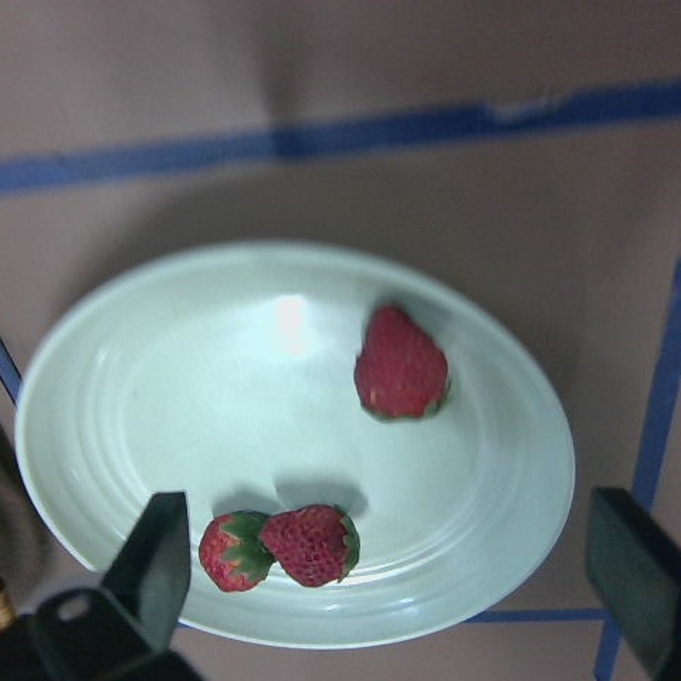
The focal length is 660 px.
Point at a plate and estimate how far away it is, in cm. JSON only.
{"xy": [196, 376], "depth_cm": 22.9}
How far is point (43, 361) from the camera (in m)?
0.205
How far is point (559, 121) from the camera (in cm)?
17.8
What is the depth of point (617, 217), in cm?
19.4
